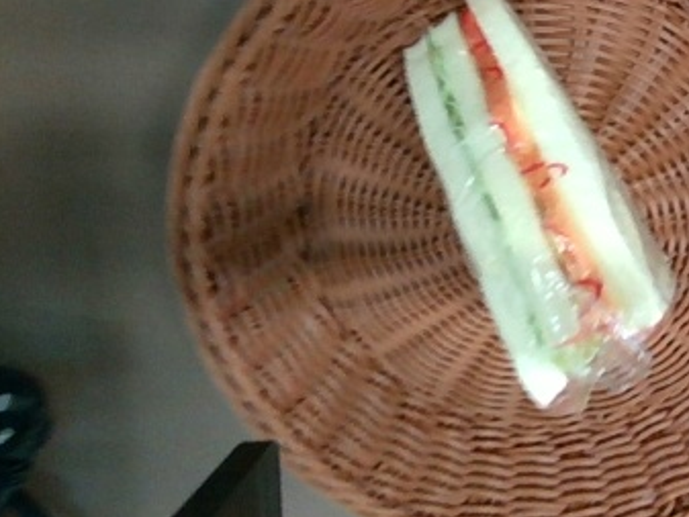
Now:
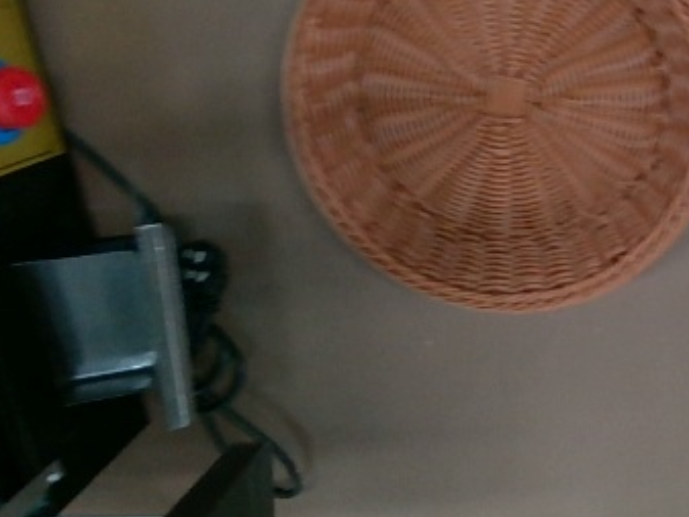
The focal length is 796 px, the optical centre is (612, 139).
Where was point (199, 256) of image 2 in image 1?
[0, 403]
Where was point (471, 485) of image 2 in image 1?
out of view
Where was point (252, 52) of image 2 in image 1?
[132, 88]
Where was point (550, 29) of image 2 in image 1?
[634, 131]
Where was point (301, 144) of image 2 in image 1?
[192, 269]
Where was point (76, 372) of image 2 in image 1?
out of view
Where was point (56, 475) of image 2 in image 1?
out of view
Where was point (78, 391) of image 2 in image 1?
out of view
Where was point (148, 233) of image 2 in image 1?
out of view
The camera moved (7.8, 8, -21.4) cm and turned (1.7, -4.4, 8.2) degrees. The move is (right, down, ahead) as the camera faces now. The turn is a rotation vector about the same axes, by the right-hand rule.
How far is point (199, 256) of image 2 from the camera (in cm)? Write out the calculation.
Match in image 1: (0, 403)
Lens distortion: small
Corrected for the turn = (0, 403) rotated by (-1.7, 4.4, -8.2) degrees = (128, 492)
Disparity in y = 492 − 256 = 236 px
Pixels from centre = 492 − 139 = 353 px
Depth = (focal length × move down − pixels from centre × move ahead) ÷ disparity = (796 × 8 − 353 × (-21.4)) ÷ 236 = (6368 − (-7554.2)) ÷ 236 = 13922.2 ÷ 236 = 59.0 cm
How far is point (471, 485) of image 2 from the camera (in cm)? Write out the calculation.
Match in image 1: out of view, so can't triangulate
Depth by eye ≈ 65.9 cm
